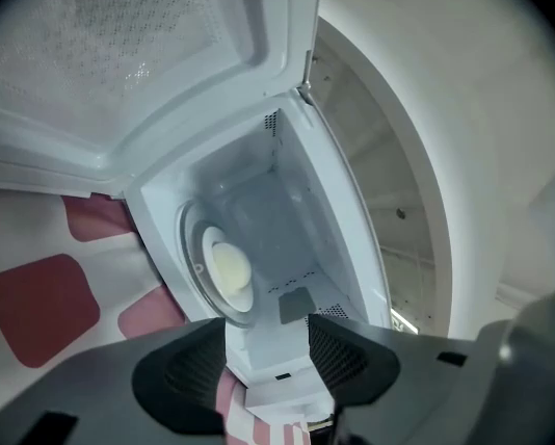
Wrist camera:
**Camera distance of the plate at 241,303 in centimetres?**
21.4

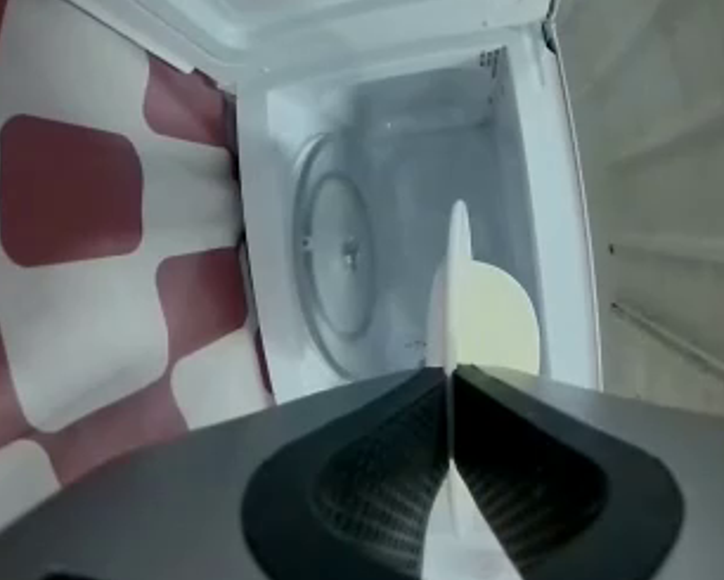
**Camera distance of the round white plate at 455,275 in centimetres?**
12.0

